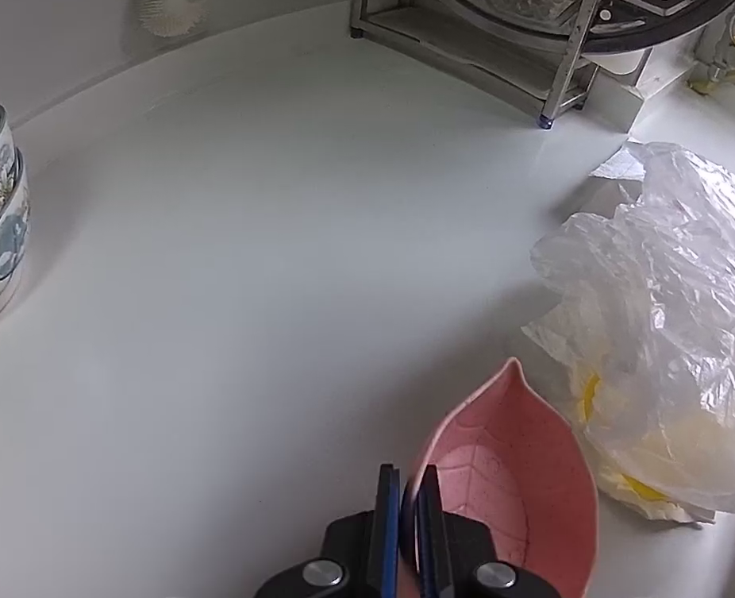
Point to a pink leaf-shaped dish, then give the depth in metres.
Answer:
(511, 499), 0.127 metres

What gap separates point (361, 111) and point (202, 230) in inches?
6.23

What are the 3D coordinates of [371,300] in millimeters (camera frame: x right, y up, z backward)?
(2, -1, -233)

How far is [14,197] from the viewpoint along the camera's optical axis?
18.2cm

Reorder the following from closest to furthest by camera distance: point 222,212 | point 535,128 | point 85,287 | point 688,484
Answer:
point 688,484 < point 85,287 < point 222,212 < point 535,128

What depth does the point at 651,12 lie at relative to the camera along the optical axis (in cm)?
25.7

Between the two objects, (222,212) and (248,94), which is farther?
(248,94)

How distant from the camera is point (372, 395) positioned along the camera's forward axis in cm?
20.1

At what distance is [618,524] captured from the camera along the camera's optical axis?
17.1 centimetres

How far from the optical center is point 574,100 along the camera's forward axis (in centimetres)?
36.8

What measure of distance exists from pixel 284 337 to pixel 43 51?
0.852 feet

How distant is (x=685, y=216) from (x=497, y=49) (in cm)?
32.2

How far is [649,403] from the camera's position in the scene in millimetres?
116

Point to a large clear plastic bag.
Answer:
(709, 349)

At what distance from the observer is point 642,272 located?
0.131m

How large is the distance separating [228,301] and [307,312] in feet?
0.127

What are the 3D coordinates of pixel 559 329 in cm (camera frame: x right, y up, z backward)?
(8.3, -1.2, -19.8)

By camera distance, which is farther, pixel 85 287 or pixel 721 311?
pixel 85 287

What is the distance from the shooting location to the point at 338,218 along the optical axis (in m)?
0.266
